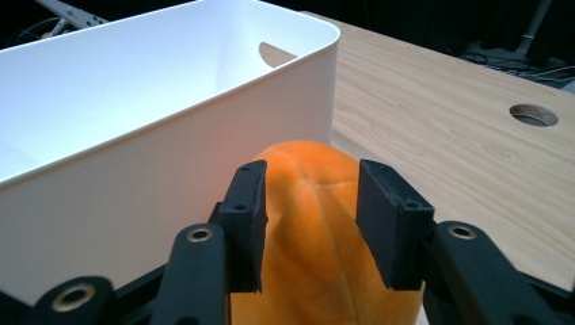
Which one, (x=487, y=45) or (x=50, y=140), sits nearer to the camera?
(x=50, y=140)

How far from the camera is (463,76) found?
0.436 meters

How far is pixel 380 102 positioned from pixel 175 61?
26.3cm

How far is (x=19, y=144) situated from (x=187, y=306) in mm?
305

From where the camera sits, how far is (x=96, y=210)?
144 millimetres

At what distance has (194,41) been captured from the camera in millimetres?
307

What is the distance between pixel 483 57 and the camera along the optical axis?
1.761 meters

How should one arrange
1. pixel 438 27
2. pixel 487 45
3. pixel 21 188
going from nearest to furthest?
pixel 21 188 → pixel 438 27 → pixel 487 45

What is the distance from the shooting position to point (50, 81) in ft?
0.830

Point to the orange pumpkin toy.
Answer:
[319,224]

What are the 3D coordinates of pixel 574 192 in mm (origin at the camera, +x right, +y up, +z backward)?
(265, -28, -270)

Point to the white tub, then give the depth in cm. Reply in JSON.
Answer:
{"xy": [205, 136], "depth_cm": 16.2}

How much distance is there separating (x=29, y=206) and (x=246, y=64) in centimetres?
24.3

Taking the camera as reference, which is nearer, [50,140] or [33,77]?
[33,77]

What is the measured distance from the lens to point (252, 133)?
0.186m

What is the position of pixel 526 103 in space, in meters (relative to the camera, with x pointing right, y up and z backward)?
(0.308, 0.075, -0.376)

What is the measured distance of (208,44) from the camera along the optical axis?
0.316 metres

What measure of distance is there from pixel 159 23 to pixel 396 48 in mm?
408

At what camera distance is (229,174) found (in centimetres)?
19.1
